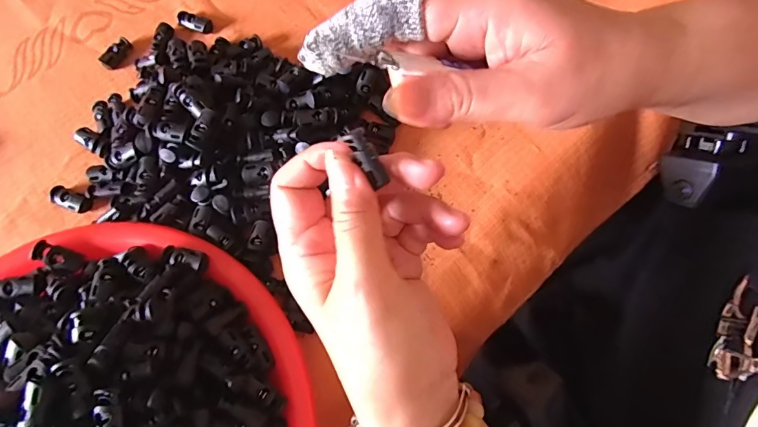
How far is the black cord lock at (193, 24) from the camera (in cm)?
35.4
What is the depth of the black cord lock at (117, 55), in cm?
34.8
